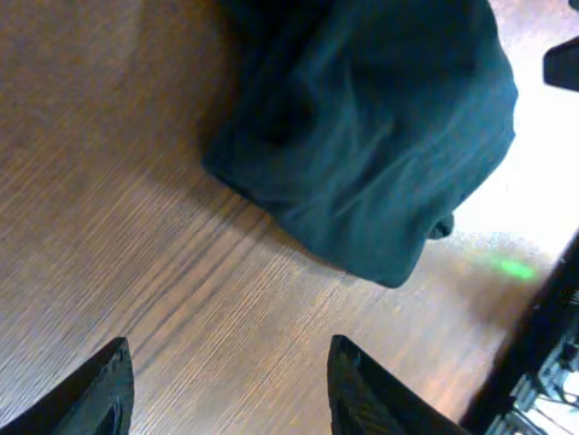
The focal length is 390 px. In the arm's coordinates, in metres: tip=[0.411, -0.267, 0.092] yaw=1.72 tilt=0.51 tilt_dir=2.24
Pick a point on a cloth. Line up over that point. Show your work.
Cloth: pixel (364, 138)
Spot straight below the gripper: (140, 250)
Offset right in the image ≈ 0.098 m
Offset up in the image ≈ 0.052 m
Image right, in the arm's axes = (cos(yaw), sin(yaw)) = (cos(1.72), sin(1.72)) = (-0.149, 0.989)
Image up, in the arm's axes = (-sin(yaw), cos(yaw)) = (-0.989, -0.149)
Move = offset right × image right + offset up × image up = 0.098 × (-0.149, 0.989) + 0.052 × (-0.989, -0.149) = (-0.066, 0.089) m
New position = tip + move = (0.411, -0.267) + (-0.066, 0.089) = (0.345, -0.178) m
Length of the move = √((-0.066)² + 0.089²) = 0.111 m
Lined up before the move (within 0.02 m)? 0.111 ≥ 0.02, so no
